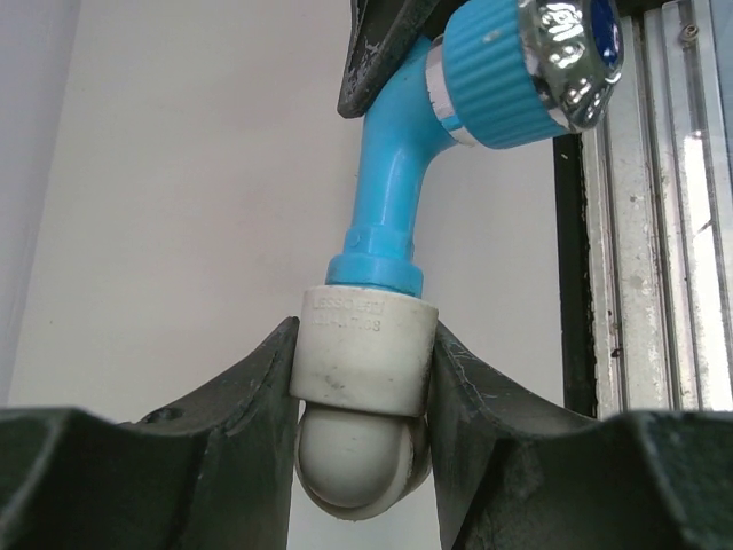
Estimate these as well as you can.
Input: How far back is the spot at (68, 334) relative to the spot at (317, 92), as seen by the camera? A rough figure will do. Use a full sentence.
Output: Relative to the camera, the spot at (68, 334) is deeper than the spot at (317, 92) by 101 millimetres.
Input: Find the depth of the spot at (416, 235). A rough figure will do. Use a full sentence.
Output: The camera is separated from the spot at (416, 235) by 391 millimetres.
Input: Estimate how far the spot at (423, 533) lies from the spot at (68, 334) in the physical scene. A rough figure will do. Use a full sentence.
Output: A string stretched from the spot at (68, 334) to the spot at (423, 533) would measure 502 millimetres.
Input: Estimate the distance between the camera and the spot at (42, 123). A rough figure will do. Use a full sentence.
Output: The spot at (42, 123) has a depth from the camera of 670 millimetres.
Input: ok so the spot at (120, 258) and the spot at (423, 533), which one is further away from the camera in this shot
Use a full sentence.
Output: Of the spot at (120, 258) and the spot at (423, 533), the one sitting further away is the spot at (120, 258).
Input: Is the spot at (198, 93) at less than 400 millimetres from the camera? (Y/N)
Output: N
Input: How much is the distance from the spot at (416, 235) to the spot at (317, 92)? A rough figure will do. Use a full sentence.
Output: A straight line from the spot at (416, 235) to the spot at (317, 92) would be 199 millimetres long.
